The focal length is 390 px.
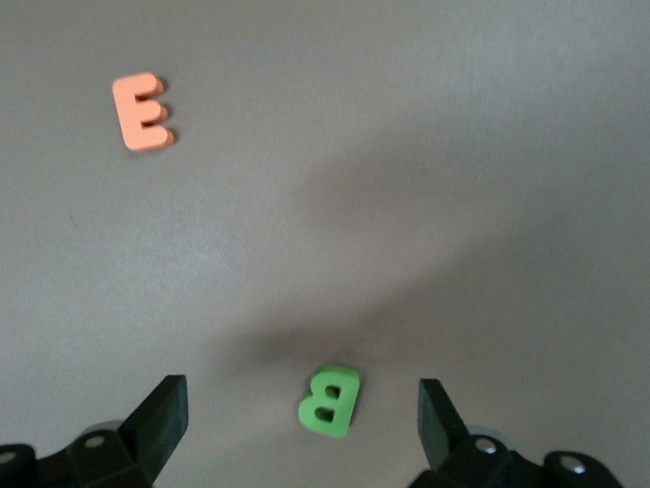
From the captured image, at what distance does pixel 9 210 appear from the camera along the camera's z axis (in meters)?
0.187

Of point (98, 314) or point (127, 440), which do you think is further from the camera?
point (98, 314)

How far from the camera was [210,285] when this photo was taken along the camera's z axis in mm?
188

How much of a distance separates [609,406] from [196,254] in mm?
211

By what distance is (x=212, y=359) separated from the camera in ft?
0.626

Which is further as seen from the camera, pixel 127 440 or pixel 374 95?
pixel 374 95

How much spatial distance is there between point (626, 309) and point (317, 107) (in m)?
0.172

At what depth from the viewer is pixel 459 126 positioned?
0.584 ft

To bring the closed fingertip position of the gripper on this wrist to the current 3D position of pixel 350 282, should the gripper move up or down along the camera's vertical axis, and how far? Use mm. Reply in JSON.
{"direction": "up", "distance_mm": 46}

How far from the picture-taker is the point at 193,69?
0.179 metres

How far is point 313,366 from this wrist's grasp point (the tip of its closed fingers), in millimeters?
26

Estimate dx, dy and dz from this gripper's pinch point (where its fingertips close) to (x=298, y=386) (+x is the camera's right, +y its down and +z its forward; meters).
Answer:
(-0.004, 0.005, 0.027)

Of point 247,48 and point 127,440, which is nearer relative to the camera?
point 127,440

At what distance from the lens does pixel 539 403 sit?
0.619 ft

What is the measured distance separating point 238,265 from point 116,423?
0.101 metres

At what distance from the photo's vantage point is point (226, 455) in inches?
7.68

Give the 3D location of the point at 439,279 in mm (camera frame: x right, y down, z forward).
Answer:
(52, 14, 184)

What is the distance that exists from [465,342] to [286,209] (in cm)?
10.5

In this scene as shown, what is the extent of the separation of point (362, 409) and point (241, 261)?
9.2 centimetres

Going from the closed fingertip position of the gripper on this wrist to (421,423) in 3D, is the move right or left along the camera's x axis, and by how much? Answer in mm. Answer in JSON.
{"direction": "right", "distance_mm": 45}

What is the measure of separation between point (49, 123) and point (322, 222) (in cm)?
13.6

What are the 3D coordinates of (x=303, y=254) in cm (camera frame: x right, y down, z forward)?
(-1.2, 0.3, 18.5)

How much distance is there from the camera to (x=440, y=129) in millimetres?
178

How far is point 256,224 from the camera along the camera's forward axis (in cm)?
18.4

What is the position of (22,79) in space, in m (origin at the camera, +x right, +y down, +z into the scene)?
(-0.141, -0.078, 0.181)
